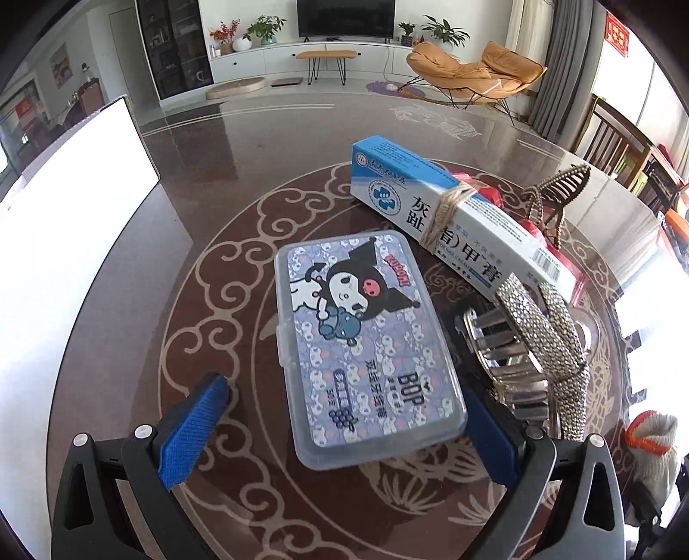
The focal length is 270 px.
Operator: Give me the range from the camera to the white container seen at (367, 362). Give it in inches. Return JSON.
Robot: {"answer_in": 3.6}
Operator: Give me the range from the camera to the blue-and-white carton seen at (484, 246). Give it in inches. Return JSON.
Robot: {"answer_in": 4.6}
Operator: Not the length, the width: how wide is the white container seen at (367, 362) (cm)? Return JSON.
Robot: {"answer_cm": 6.3}
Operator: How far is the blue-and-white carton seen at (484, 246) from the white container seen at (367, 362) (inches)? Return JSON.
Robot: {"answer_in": 3.3}
